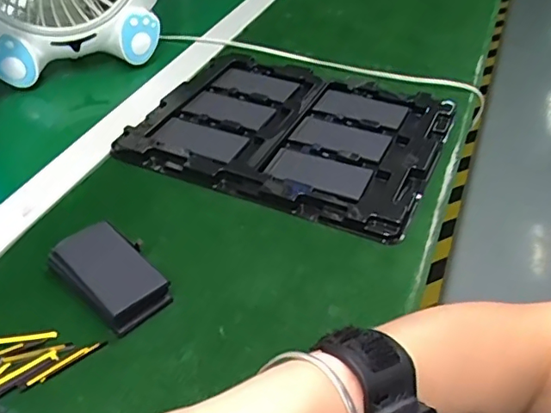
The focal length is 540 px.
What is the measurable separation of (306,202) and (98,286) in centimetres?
18.3

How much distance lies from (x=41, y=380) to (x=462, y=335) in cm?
24.9

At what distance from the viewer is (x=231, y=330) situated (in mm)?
360

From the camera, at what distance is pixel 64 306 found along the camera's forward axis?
372 millimetres

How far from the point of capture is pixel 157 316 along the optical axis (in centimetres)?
36.6

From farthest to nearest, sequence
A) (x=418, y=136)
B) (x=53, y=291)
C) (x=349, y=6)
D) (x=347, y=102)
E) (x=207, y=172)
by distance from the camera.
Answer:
(x=349, y=6) > (x=347, y=102) > (x=418, y=136) > (x=207, y=172) > (x=53, y=291)

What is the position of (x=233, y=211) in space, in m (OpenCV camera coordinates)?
(-0.035, 0.004, 0.452)

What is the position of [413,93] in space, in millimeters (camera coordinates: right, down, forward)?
(159, -130, 634)

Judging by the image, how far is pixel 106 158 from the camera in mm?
514

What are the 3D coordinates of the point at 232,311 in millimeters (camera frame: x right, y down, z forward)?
(-30, 71, 371)

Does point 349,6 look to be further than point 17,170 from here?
Yes

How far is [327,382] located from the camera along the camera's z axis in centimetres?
23.9

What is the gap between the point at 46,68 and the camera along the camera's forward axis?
646mm

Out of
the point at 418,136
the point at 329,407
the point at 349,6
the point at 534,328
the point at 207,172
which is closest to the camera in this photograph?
the point at 329,407

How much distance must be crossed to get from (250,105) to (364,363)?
401 millimetres

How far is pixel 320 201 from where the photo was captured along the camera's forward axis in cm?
45.7

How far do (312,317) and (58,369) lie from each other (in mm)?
167

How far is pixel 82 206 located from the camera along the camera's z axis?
460 mm

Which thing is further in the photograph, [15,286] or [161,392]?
[15,286]

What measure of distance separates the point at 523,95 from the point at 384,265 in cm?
17.5

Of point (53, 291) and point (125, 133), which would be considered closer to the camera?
point (53, 291)

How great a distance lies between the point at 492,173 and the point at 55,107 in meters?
0.519

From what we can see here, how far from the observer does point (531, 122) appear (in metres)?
0.299
